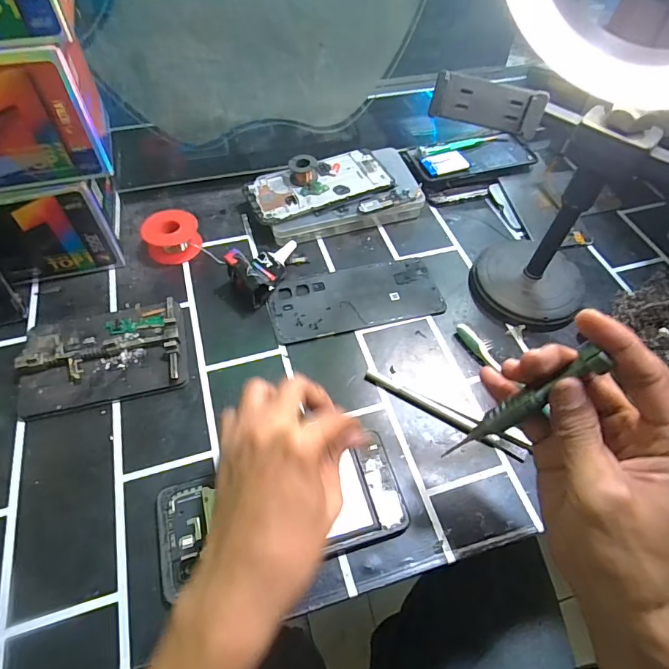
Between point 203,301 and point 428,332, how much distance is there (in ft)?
0.709

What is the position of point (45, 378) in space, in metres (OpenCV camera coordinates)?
(-0.235, 0.036, 0.350)

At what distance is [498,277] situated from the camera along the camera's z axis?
0.419 m

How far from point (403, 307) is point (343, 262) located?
0.269 feet

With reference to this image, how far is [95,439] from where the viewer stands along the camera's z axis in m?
0.329

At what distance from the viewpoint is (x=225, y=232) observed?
0.467 meters

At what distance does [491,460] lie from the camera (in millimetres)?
332

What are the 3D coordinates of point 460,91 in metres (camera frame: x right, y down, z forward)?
(0.091, -0.175, 0.310)

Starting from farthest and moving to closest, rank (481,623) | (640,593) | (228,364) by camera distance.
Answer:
1. (481,623)
2. (228,364)
3. (640,593)

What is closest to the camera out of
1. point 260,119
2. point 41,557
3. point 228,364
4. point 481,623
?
point 41,557

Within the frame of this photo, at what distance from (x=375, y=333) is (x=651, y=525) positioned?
0.244m

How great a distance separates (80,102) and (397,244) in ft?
0.991

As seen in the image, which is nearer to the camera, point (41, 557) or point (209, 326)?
point (41, 557)

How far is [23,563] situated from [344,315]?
29.7 cm

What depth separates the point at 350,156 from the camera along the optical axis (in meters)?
0.496

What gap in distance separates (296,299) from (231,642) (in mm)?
277

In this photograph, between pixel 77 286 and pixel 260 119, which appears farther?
pixel 260 119

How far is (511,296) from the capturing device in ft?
1.331

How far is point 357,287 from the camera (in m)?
0.424

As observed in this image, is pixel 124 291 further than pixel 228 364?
Yes

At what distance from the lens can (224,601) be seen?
0.202 metres

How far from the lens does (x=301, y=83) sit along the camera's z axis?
0.443 m

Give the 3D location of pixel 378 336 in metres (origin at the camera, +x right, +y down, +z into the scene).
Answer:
(0.041, 0.002, 0.395)
